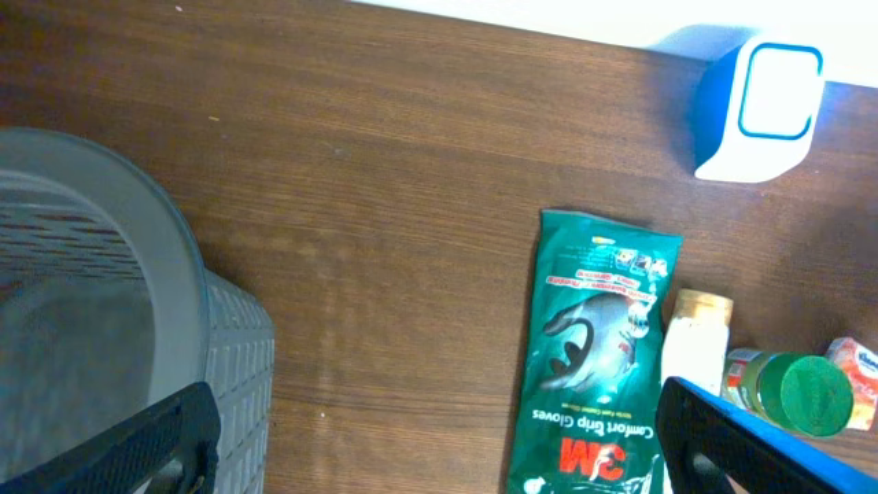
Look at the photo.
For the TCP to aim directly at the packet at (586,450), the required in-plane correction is 13.3cm to the right and 27.1cm down.
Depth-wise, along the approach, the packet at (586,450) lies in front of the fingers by 21.1cm.
